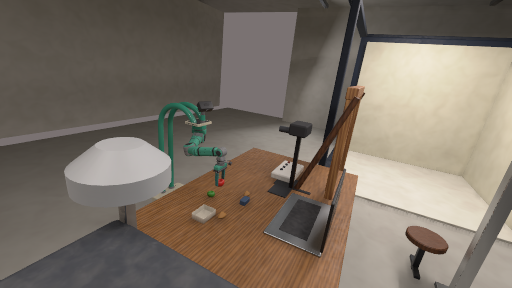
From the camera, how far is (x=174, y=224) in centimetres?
174.3

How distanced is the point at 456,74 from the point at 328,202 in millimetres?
5163

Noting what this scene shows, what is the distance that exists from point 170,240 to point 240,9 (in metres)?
10.24

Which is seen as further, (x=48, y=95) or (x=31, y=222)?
(x=48, y=95)

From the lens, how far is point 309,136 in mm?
7742

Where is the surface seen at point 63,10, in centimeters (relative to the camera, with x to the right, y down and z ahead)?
(-458.7, -318.1, 533.6)

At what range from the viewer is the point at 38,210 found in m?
2.88

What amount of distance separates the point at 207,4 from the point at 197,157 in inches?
295.85

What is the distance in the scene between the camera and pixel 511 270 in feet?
8.95

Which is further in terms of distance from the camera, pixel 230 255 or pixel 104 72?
pixel 104 72

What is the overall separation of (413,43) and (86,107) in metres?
8.66

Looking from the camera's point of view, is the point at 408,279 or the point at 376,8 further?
the point at 376,8

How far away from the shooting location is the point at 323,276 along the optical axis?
1.43 m

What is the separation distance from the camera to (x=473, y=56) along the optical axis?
4856 millimetres

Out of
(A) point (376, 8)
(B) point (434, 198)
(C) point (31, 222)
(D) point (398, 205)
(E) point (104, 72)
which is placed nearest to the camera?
(C) point (31, 222)

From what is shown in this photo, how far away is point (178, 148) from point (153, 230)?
3.96 m

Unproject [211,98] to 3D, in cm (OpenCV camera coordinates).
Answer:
(-219.8, -224.8, 1106.2)

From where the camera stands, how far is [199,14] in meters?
9.12

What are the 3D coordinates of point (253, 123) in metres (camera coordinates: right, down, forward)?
(-0.098, -0.800, 8.736)

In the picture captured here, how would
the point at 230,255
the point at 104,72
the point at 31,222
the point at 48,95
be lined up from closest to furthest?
the point at 230,255, the point at 31,222, the point at 48,95, the point at 104,72

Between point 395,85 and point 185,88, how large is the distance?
7.52 m

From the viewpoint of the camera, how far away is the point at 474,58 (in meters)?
4.86

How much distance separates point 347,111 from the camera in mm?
2027
